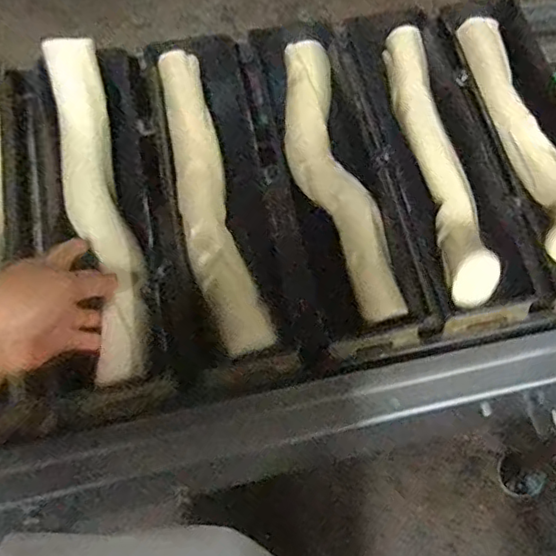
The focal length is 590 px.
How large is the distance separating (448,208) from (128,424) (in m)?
0.364

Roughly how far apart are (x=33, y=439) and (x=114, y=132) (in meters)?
0.324

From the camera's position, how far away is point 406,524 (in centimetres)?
127.4

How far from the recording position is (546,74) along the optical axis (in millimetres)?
728

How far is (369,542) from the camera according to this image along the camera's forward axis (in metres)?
1.279

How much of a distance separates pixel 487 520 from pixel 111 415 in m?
1.018

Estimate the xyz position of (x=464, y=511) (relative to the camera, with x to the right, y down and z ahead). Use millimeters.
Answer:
(426, 535, 1254)

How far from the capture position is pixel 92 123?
2.224ft

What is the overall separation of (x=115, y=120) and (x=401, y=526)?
1044mm

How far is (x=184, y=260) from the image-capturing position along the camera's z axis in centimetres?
58.9

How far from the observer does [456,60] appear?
0.662 metres

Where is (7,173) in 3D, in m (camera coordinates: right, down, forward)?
(-0.257, -0.097, 0.645)

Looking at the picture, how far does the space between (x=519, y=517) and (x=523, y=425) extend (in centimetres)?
20.9

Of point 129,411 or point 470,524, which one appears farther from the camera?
point 470,524

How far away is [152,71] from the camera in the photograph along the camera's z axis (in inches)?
27.53

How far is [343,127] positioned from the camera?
71.1cm

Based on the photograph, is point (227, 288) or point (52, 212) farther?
point (52, 212)

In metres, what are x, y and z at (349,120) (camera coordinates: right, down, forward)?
(0.088, -0.182, 0.709)

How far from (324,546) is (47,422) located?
964 mm

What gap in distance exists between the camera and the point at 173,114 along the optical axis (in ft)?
2.223

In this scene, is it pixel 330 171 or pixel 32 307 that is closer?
pixel 32 307

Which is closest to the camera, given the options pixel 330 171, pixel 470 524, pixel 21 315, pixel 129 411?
pixel 21 315

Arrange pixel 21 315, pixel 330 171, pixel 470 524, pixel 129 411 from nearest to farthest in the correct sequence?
pixel 21 315 < pixel 129 411 < pixel 330 171 < pixel 470 524
